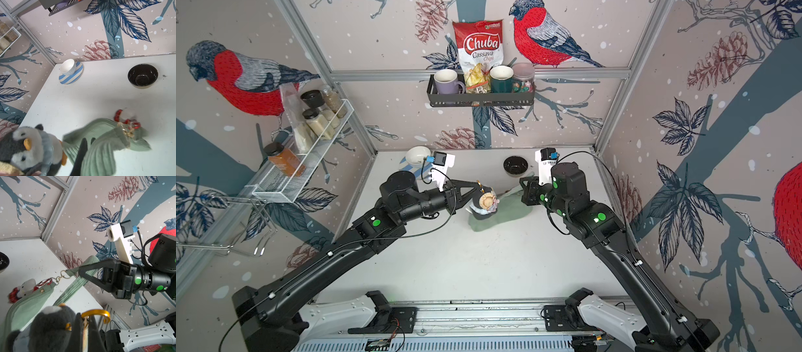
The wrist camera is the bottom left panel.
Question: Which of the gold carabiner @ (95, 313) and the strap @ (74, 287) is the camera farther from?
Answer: I'd go with the strap.

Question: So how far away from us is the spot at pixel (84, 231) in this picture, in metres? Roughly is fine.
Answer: That's 0.71 metres.

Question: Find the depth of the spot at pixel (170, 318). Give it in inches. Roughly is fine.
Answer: The camera is 16 inches from the spot at pixel (170, 318).

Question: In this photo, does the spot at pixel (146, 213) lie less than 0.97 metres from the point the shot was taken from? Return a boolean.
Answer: True

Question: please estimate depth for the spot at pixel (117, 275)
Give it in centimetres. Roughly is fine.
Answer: The spot at pixel (117, 275) sits about 21 centimetres away.

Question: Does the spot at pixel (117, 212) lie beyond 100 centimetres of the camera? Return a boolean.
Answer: False

